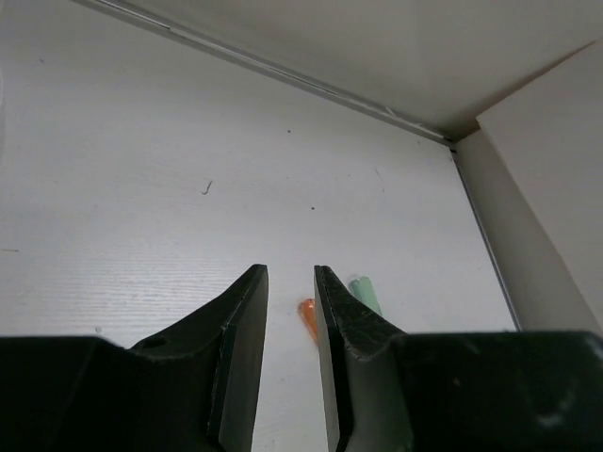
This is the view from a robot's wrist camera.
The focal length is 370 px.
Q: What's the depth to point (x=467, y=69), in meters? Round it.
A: 0.61 meters
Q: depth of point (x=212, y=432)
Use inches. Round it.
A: 3 inches
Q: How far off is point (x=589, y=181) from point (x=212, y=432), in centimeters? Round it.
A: 74 centimeters
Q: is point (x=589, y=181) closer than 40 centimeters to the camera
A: nope
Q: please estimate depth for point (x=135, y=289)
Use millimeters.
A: 297 millimeters
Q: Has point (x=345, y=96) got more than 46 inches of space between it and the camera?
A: nope
